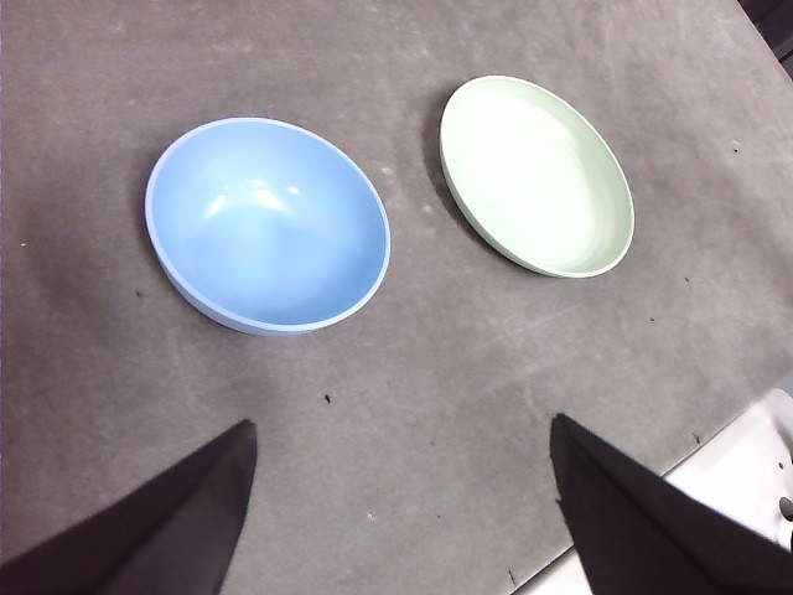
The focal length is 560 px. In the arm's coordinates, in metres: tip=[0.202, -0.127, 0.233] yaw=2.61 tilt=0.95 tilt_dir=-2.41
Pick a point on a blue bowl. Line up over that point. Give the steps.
Blue bowl: at (268, 223)
Spot straight below the gripper: (249, 549)
Error right in the image ≈ -0.018 m, ignoring height (the point only appears right of the landing spot because of the viewpoint)
Error up in the image ≈ 0.189 m
Image right, in the arm's axes = (cos(yaw), sin(yaw)) = (cos(2.61), sin(2.61)) = (-0.862, 0.507)
Image up, in the arm's axes = (-sin(yaw), cos(yaw)) = (-0.507, -0.862)
Move = error right * image right + error up * image up = -0.018 * (-0.862, 0.507) + 0.189 * (-0.507, -0.862) = (-0.080, -0.172) m
Target = tip + move = (0.202, -0.127) + (-0.080, -0.172) = (0.122, -0.299) m
Distance to move = sqrt((-0.080)^2 + (-0.172)^2) = 0.190 m
Lined up before the move (within 0.02 m)? 0.190 >= 0.02, so no
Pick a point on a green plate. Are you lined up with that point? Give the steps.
Green plate: at (535, 179)
Spot straight below the gripper: (249, 549)
Error right in the image ≈ 0.211 m
Error up in the image ≈ 0.314 m
Image right, in the arm's axes = (cos(yaw), sin(yaw)) = (cos(2.61), sin(2.61)) = (-0.862, 0.507)
Image up, in the arm's axes = (-sin(yaw), cos(yaw)) = (-0.507, -0.862)
Move = error right * image right + error up * image up = 0.211 * (-0.862, 0.507) + 0.314 * (-0.507, -0.862) = (-0.341, -0.164) m
Target = tip + move = (0.202, -0.127) + (-0.341, -0.164) = (-0.139, -0.291) m
Distance to move = sqrt((-0.341)^2 + (-0.164)^2) = 0.378 m
Lined up (within 0.02 m)? 0.378 >= 0.02, so no
